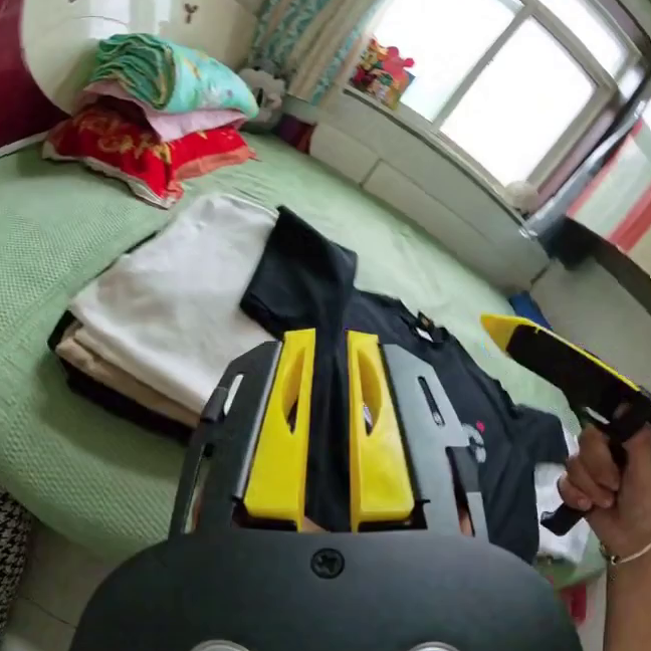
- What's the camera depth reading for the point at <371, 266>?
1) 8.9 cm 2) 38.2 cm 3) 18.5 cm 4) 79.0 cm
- 4) 79.0 cm
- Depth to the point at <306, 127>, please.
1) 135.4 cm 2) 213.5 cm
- 1) 135.4 cm
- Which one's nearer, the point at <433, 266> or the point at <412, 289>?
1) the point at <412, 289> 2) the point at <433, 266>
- 1) the point at <412, 289>
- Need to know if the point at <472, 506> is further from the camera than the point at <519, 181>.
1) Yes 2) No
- 2) No
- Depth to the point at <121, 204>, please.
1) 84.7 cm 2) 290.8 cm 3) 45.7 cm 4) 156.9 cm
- 3) 45.7 cm
